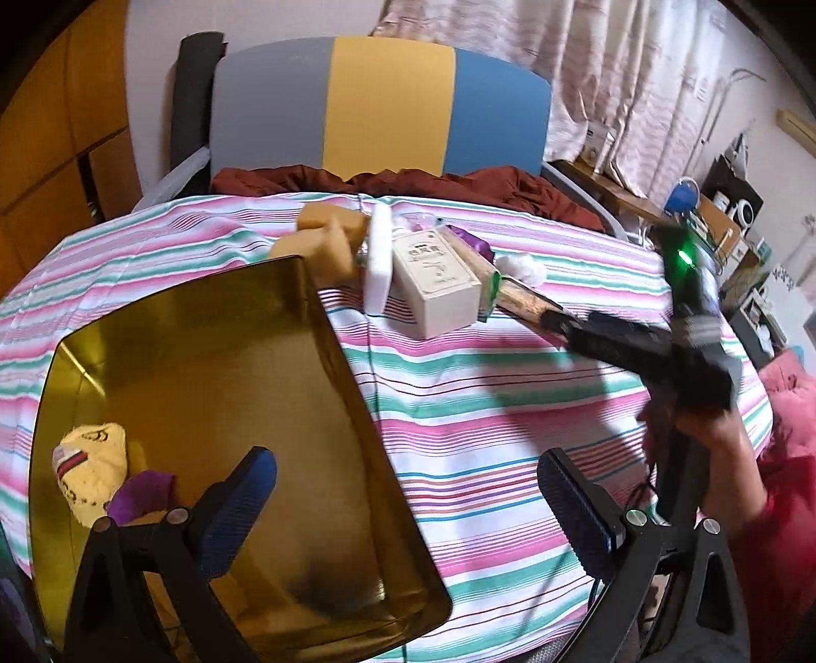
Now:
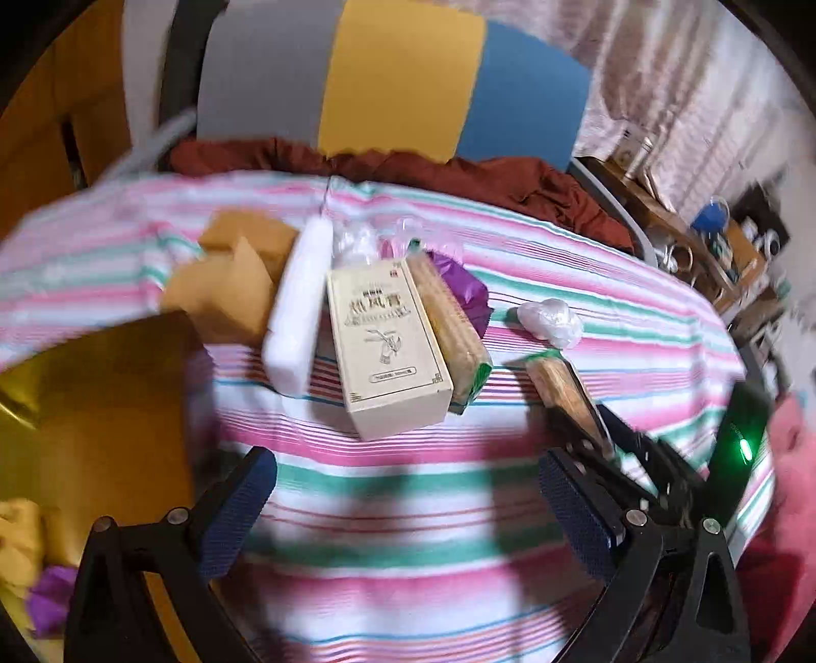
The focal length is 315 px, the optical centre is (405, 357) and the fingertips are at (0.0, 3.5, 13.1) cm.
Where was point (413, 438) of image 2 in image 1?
[457, 334]
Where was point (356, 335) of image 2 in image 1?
[417, 265]
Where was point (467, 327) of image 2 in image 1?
[481, 259]
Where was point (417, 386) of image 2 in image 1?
[460, 284]
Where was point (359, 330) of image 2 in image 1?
[418, 263]
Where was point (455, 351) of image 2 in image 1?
[477, 271]
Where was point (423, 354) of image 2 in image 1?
[460, 270]
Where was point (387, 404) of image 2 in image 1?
[445, 294]
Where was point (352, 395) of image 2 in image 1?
[423, 291]
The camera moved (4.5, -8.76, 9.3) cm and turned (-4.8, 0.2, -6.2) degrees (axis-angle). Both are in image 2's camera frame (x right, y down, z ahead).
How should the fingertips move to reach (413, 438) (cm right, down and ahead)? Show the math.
Match in image 1: (457, 334)
Lens distortion: small
With the camera's turn undone = (457, 334) rotated by (4.8, -0.2, 6.2) degrees = (460, 313)
Shift in y = 313 - 438 = -125 px
Pixels from centre = 313 - 357 = -44 px
Depth = (focal length * move down - pixels from centre * move ahead) / shift = (315 * (-8.76) - (-44) * 9.3) / (-125) = (-2759.4 - (-409.2)) / (-125) = -2350.2 / (-125) = 18.8 cm
Right of the camera = (x - centre x) * depth / focal length = (413 - 405) * 18.8 / 315 = 0.5 cm
Down from the camera = (y - centre y) * depth / focal length = (438 - 357) * 18.8 / 315 = 4.8 cm
From the fingertips = (right, down, depth) - fingertips = (0.5, 4.8, 18.8) - (0.0, 3.5, 13.1) = (0.5, 1.3, 5.7) cm
Would the fingertips close on that exact spot? no
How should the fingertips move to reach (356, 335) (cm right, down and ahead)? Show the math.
Match in image 1: (417, 265)
Lens distortion: small
With the camera's turn undone = (417, 265) rotated by (4.8, -0.2, 6.2) degrees = (428, 237)
Shift in y = 237 - 335 = -98 px
Pixels from centre = 237 - 357 = -120 px
Depth = (focal length * move down - pixels from centre * move ahead) / shift = (315 * (-8.76) - (-120) * 9.3) / (-98) = (-2759.4 - (-1116)) / (-98) = -1643.4 / (-98) = 16.8 cm
Right of the camera = (x - centre x) * depth / focal length = (356 - 405) * 16.8 / 315 = -2.6 cm
Down from the camera = (y - centre y) * depth / focal length = (335 - 357) * 16.8 / 315 = -1.2 cm
From the fingertips = (right, down, depth) - fingertips = (-2.6, -1.2, 16.8) - (0.0, 3.5, 13.1) = (-2.6, -4.7, 3.7) cm
Would the fingertips close on that exact spot? no
